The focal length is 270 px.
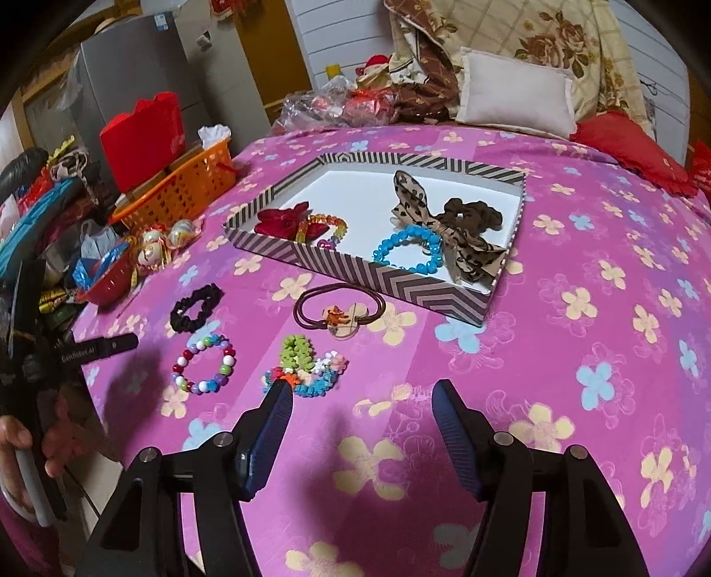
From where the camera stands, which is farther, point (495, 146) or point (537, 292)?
point (495, 146)

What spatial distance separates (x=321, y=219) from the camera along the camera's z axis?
1.025 feet

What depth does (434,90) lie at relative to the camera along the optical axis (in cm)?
63.9

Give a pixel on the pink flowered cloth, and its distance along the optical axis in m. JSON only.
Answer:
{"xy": [577, 355], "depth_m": 0.154}

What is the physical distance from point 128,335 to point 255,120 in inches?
60.73

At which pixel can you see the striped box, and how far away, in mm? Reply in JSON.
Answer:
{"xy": [386, 284], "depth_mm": 215}

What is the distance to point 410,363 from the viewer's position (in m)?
0.186

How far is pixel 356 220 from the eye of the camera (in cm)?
31.2

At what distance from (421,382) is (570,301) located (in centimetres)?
15.1

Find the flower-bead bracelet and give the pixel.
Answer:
(306, 368)

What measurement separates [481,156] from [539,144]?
0.145 metres

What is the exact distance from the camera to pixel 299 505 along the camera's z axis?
5.41 inches

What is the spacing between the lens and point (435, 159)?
32.0cm

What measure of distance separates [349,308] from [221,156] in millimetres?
526

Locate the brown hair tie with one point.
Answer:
(340, 310)

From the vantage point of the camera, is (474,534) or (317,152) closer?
(474,534)

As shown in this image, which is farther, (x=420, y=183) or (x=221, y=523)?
(x=420, y=183)

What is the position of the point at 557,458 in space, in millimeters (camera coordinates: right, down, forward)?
(64, 46, 62)

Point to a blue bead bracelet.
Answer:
(409, 248)

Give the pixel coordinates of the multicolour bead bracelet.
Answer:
(204, 366)

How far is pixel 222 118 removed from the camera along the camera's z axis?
3.980 ft

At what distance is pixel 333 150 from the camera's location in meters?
0.547

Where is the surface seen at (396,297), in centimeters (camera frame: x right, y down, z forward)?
(3.1, -1.4, 22.2)
